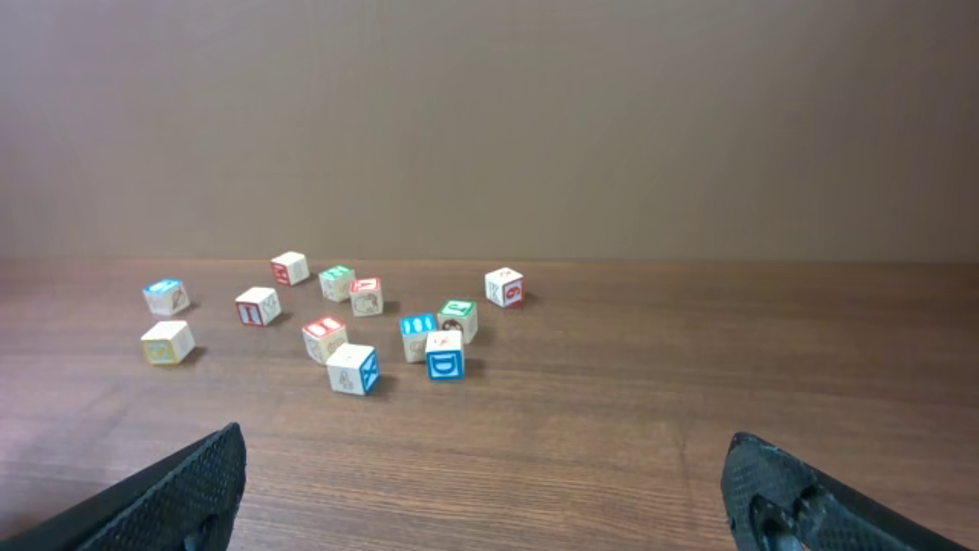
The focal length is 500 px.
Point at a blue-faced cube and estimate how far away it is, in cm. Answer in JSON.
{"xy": [352, 365], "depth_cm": 39.6}
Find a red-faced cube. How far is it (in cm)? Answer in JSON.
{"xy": [260, 308], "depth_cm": 51.6}
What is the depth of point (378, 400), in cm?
39.8
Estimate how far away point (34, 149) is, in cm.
68.0
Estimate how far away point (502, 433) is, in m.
0.35
